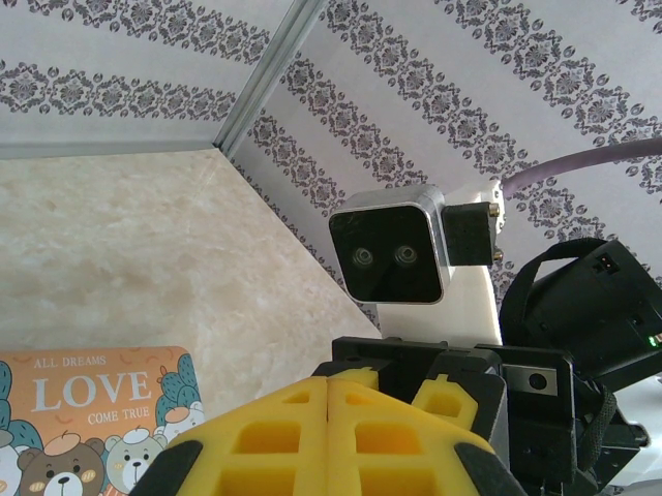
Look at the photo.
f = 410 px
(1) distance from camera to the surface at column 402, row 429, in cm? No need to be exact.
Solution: about 7 centimetres
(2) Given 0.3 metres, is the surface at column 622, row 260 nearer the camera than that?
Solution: yes
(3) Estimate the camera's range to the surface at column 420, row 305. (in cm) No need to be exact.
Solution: about 17 centimetres
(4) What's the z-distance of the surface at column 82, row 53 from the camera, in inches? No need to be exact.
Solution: about 21 inches
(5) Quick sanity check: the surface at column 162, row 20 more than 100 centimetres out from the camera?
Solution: no
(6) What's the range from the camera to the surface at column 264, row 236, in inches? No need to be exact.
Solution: about 28 inches
